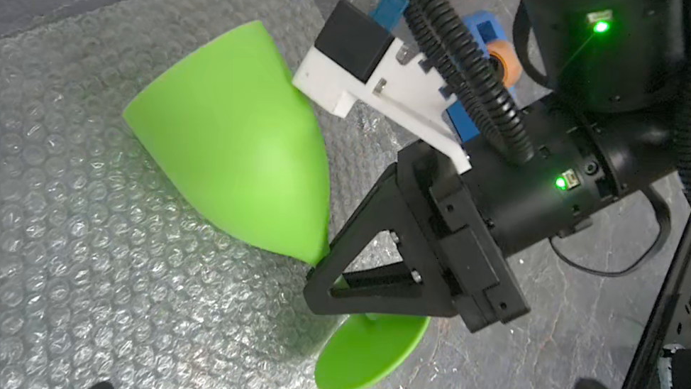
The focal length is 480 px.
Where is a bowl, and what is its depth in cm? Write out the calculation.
Location: (235, 137)
Endpoints: (184, 57), (314, 263)
Apparent span = sqrt((314 - 184)^2 + (263 - 57)^2) = 244 px
Real span: about 11.3 cm
Depth = focal length * real span / apparent span = 480 * 11.3 / 244 = 22.2 cm
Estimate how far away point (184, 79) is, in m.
0.198
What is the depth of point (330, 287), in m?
0.243
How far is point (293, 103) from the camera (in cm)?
22.0
